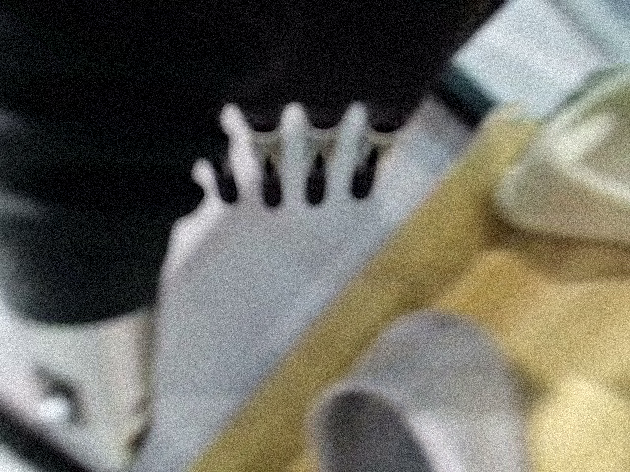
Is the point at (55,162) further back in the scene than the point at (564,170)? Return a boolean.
false
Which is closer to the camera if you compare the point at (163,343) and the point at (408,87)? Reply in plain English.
Measured from the camera, the closer of the point at (163,343) and the point at (408,87) is the point at (408,87).
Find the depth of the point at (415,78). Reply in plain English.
The camera sees the point at (415,78) at a depth of 3.2 inches.
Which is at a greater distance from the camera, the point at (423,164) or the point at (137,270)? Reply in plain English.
Seen from the camera, of the point at (423,164) and the point at (137,270) the further one is the point at (423,164).
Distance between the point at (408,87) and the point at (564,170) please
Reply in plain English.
The Euclidean distance from the point at (408,87) to the point at (564,170) measures 7.5 inches.
